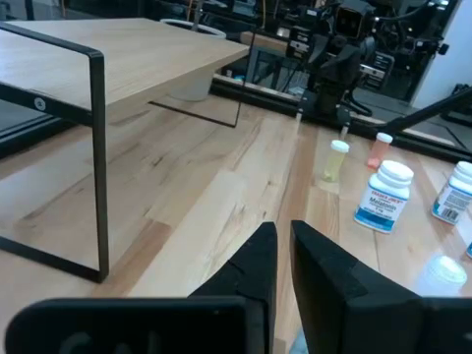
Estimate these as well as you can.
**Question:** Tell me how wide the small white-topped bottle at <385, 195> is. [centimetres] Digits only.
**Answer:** 4.7

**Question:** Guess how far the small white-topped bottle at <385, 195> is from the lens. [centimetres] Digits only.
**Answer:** 38.4

